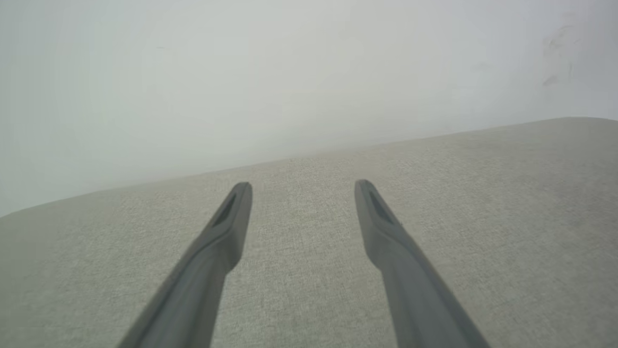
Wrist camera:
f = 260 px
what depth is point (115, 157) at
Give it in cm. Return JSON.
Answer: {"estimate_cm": 53.1}
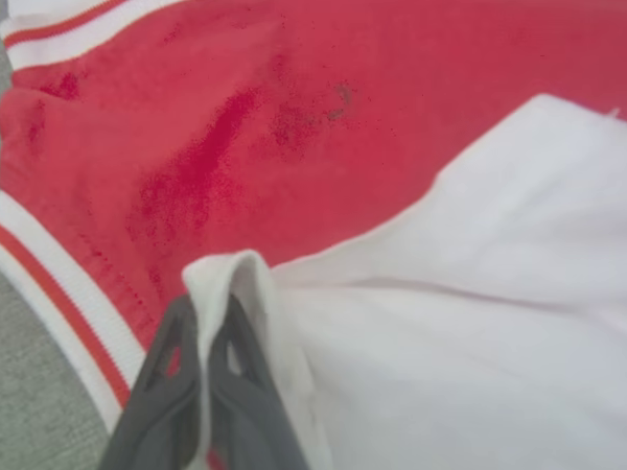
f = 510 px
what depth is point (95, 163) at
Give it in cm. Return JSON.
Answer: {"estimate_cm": 12.6}
